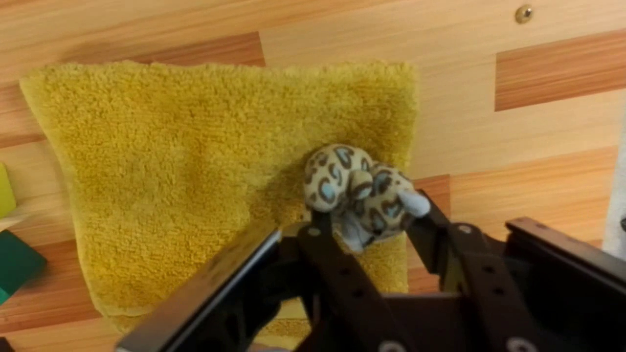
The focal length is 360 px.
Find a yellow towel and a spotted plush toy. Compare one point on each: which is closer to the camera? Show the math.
Yellow towel: at (171, 161), depth ≈ 18.1 cm
Spotted plush toy: at (342, 181), depth ≈ 15.4 cm
Comparison: 15.4 < 18.1
Answer: spotted plush toy
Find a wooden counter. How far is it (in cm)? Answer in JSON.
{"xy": [552, 69], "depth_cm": 16.8}
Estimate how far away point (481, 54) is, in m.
0.167
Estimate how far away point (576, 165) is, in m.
0.187
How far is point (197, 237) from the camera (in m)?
0.197
